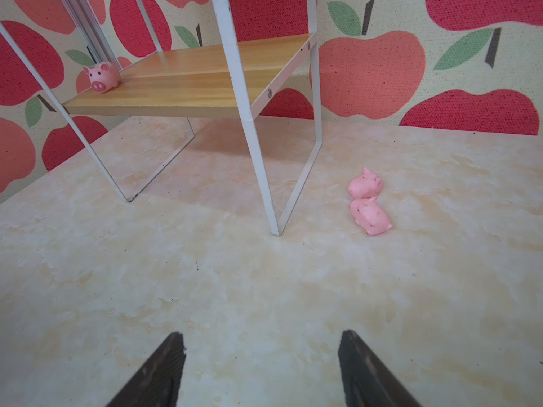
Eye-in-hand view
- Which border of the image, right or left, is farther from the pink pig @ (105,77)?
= right
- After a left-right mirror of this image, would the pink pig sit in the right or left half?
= right
